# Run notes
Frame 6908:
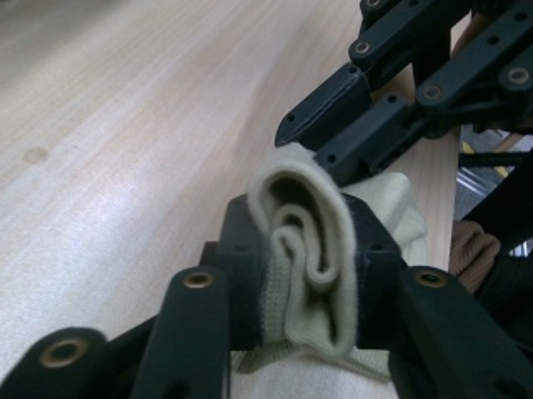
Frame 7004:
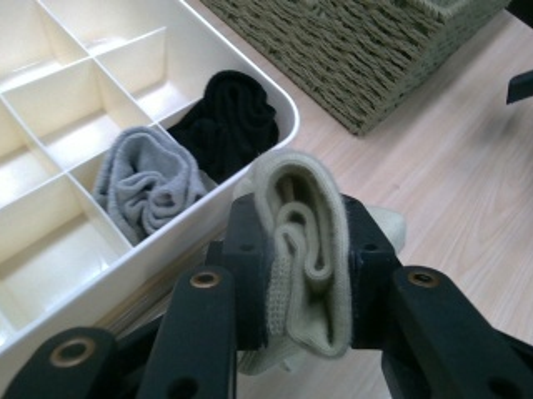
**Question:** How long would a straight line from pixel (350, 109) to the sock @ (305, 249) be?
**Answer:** Somewhere around 24.0 centimetres.

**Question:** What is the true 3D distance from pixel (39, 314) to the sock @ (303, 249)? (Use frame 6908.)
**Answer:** Roughly 6.8 centimetres.

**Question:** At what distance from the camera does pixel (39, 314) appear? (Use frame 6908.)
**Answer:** That's 8.9 centimetres.

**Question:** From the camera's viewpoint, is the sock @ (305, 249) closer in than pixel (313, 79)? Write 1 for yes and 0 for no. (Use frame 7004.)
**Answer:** 1

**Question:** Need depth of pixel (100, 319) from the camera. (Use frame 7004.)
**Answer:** Looks like 19.6 centimetres.

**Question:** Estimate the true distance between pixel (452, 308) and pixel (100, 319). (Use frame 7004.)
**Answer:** I get 18.8 centimetres.

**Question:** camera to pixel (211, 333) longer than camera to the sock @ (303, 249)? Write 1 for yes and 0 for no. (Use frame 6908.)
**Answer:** 0

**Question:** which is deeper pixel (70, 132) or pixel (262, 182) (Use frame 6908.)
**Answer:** I think pixel (70, 132).

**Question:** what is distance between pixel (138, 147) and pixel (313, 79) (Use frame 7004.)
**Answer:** Just about 17.8 centimetres.

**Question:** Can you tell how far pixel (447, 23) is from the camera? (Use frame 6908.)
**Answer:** 13.1 centimetres, roughly.

